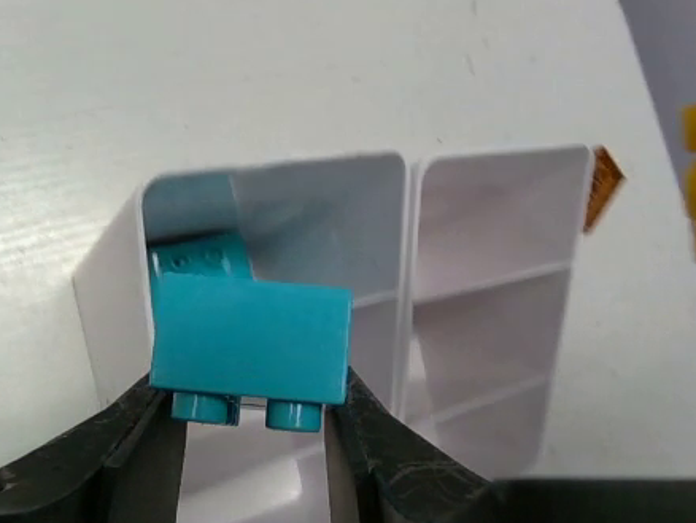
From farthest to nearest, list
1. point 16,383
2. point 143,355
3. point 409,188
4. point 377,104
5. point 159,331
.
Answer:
point 377,104 → point 16,383 → point 409,188 → point 143,355 → point 159,331

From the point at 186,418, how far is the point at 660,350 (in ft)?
1.596

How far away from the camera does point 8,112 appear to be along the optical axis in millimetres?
272

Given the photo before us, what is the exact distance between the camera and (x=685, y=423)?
0.508 metres

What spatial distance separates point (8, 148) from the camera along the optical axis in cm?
27.0

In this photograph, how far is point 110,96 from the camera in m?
0.299

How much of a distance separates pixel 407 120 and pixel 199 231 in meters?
0.187

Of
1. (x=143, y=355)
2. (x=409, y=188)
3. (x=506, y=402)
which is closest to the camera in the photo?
(x=143, y=355)

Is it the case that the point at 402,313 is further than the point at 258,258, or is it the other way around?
the point at 258,258

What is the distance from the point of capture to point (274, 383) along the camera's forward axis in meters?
0.099

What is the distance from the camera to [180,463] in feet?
0.409

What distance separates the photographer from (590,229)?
1.571 ft

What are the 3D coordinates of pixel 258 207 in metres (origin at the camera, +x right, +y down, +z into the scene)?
(-0.035, -0.021, 0.240)

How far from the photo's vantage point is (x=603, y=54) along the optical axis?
0.522 meters

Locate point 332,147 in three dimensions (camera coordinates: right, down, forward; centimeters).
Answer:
(-1.0, -6.5, 36.7)

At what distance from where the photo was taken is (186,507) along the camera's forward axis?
282 millimetres

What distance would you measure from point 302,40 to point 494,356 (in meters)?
0.207

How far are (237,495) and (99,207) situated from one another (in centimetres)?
15.6

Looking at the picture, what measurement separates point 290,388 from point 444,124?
0.343 m

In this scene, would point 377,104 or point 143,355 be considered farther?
point 377,104

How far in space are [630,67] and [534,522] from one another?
574 millimetres

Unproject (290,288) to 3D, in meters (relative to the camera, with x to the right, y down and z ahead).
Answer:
(-0.010, 0.005, 0.103)

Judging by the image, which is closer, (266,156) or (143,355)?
(143,355)
